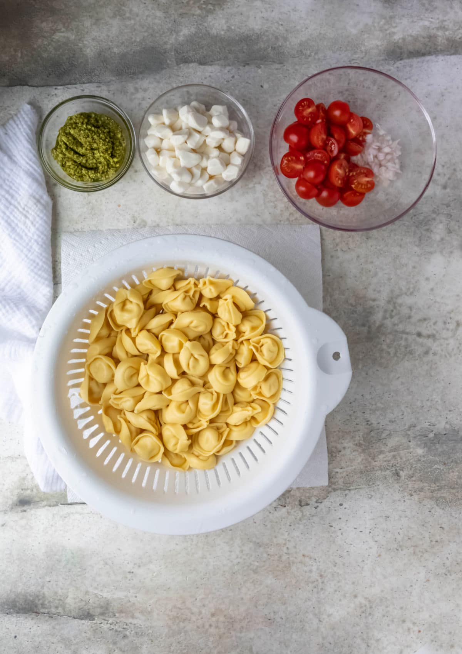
(1) What distance separates point (367, 327) from the camera? No need to be exact. Write numbers in words.
Solution: twenty-eight inches
(2) What's the distance to the glass bowl of tomatoes at pixel (353, 148) from the camera position? No need to be exact. Write numbers in words.
Solution: twenty-six inches
(3) how far between point (125, 13) and the glass bowl of mozzarella at pixel (196, 141)
No need to be exact. Write numbers in words.
Solution: seven inches
(4) Is distance camera to the glass bowl of mozzarella at pixel (196, 141) smaller than 10 inches?
Solution: no
(5) Give me the depth of point (125, 13). No need to be exact. Write numbers in words.
Solution: twenty-seven inches
(6) What's the distance from my viewpoint to point (339, 57)? No need to be exact. Write numbers in words.
Solution: twenty-eight inches
